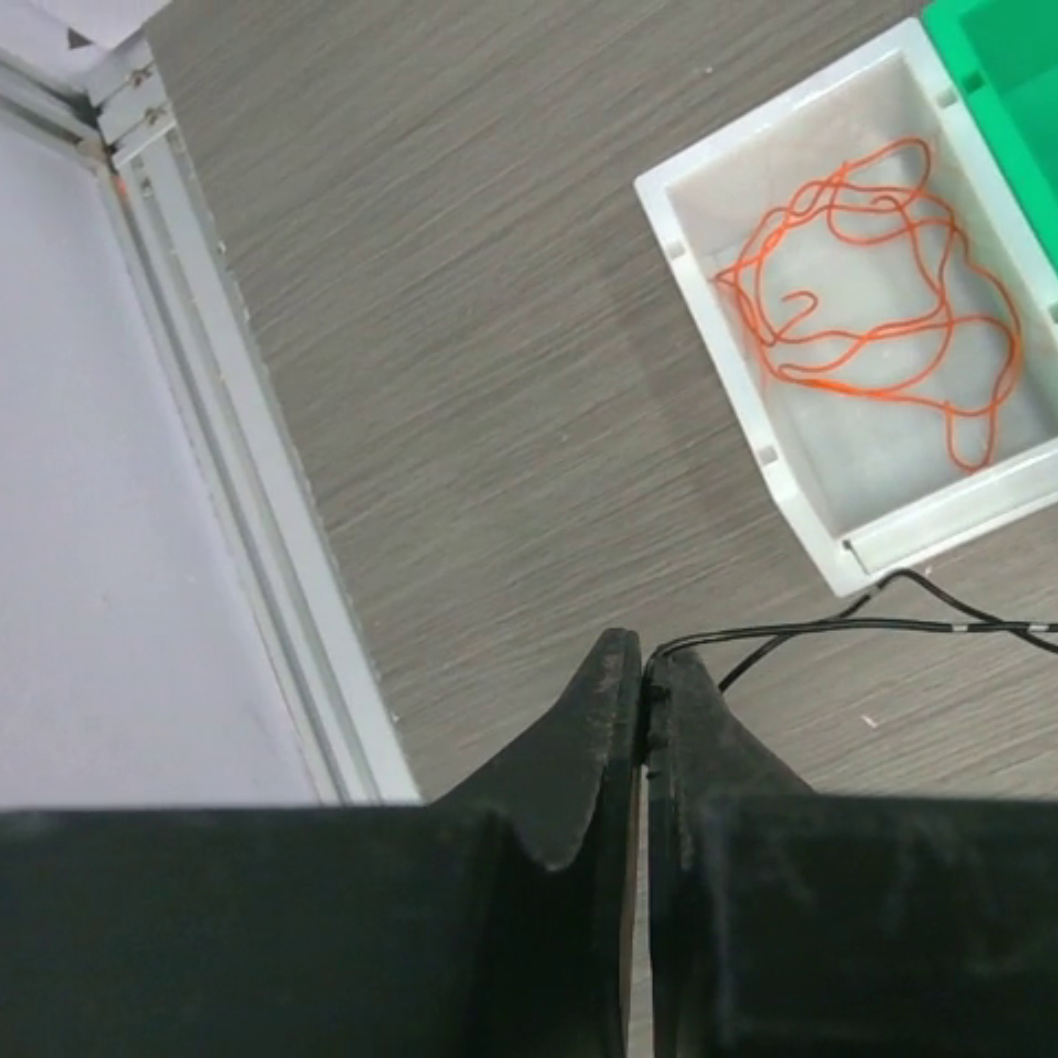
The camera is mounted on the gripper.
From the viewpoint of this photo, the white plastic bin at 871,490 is 41.3 cm away.
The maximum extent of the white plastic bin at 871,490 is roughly 18.2 cm.
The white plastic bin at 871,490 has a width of 11.9 cm.
